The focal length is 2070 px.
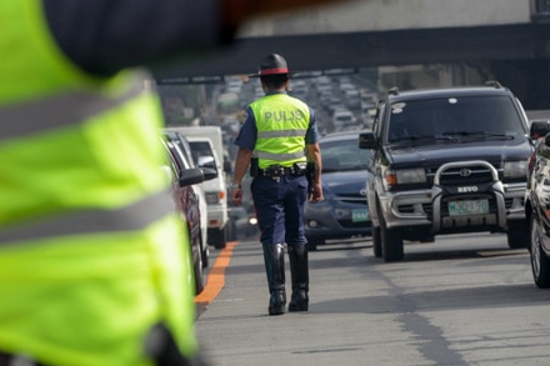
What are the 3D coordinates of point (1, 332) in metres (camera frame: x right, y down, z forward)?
(-0.37, 0.20, 2.78)

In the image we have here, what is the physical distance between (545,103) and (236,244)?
26.8 meters

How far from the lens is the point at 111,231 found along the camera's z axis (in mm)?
2838

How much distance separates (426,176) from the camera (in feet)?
76.0

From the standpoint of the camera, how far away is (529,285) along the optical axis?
18.1 meters

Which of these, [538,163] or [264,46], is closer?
[538,163]

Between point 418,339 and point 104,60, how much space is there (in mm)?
10696

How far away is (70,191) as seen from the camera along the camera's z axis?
280cm

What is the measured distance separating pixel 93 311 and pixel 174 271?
0.22 m

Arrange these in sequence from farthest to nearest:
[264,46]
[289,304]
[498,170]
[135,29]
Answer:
[264,46], [498,170], [289,304], [135,29]

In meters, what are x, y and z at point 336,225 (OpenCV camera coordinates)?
(0.89, 0.61, 29.78)

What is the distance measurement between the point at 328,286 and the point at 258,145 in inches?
160

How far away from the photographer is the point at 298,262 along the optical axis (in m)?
16.2

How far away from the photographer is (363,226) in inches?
1169

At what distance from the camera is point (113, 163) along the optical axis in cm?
284

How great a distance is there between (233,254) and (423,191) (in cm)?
776

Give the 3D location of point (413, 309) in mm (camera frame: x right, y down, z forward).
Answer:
(1059, 968, 15910)

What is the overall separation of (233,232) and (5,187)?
41099 mm

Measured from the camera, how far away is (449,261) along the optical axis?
76.4 ft

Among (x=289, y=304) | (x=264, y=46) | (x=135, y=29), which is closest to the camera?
(x=135, y=29)

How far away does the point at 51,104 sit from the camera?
2.76m

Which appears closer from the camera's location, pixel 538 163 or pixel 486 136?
pixel 538 163

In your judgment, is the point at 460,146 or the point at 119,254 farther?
the point at 460,146
